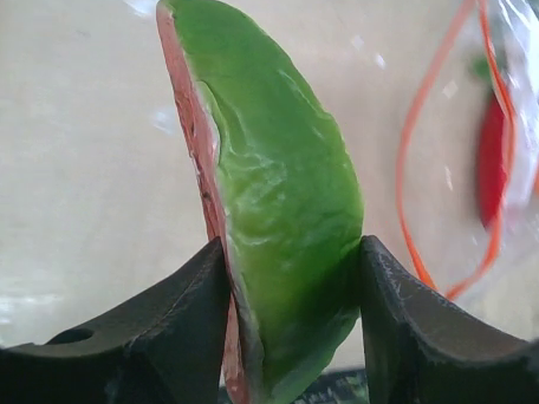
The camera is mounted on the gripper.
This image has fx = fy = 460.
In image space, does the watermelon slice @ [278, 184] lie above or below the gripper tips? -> Above.
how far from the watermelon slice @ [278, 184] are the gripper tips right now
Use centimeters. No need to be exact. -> 4 cm.
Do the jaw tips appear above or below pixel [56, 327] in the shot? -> Above.
